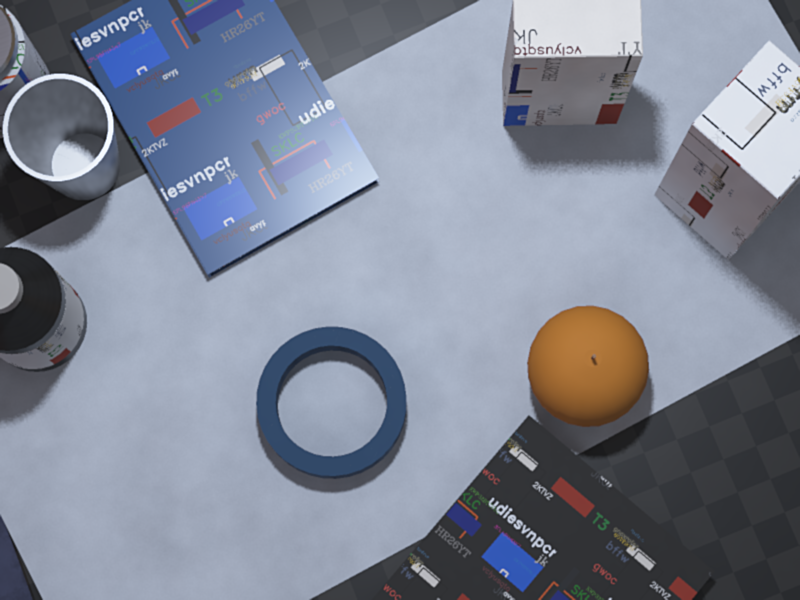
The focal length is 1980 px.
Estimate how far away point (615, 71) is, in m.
1.276
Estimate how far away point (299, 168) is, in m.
1.391
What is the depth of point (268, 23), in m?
1.409
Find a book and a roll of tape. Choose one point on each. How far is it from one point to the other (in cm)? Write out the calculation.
Book: at (225, 119), depth ≈ 139.7 cm
Roll of tape: at (306, 349), depth ≈ 135.7 cm
Difference across the image ≈ 17.2 cm
Depth difference = 139.7 - 135.7 = 4.0 cm
Total distance = √(difference across the image² + depth difference²) = √(17.2² + 4.0²) = 17.7 cm
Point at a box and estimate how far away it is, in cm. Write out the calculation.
Location: (739, 154)
Edge pixels: (704, 110), (791, 189)
Apparent size = √((791 - 704)² + (189 - 110)²) = 118 px
Actual size ≈ 7.1 cm
Distance = focal length × actual size / apparent size = 1980 × 7.1 / 118 = 119.1 cm
